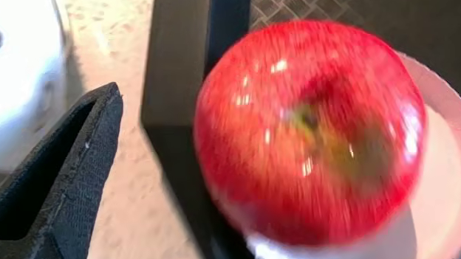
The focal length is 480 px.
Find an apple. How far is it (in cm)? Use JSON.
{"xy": [308, 128], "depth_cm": 14.4}
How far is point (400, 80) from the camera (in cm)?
14.9
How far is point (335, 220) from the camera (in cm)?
14.3
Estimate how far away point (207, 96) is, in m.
0.15
